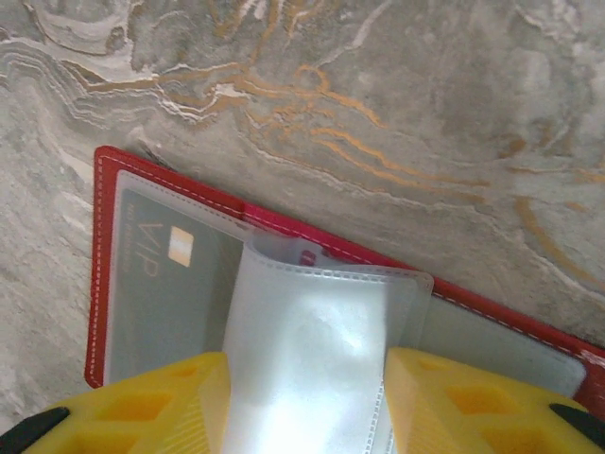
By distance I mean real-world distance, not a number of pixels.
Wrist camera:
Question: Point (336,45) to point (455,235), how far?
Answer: Straight line: 5.2 cm.

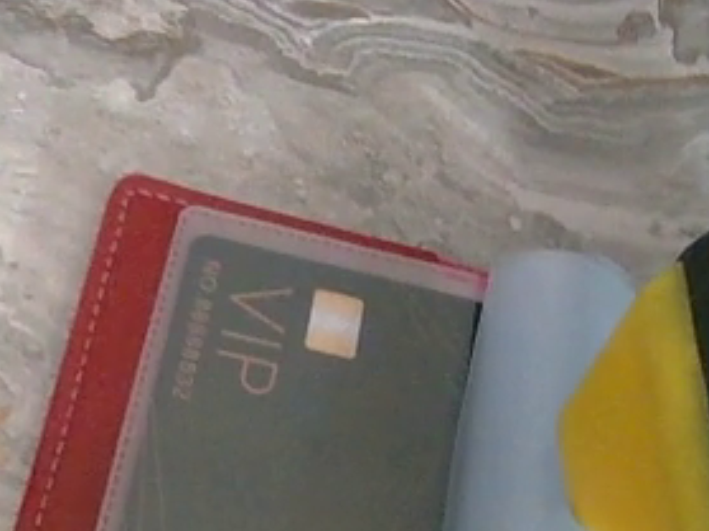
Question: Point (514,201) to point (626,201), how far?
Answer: Straight line: 2.2 cm.

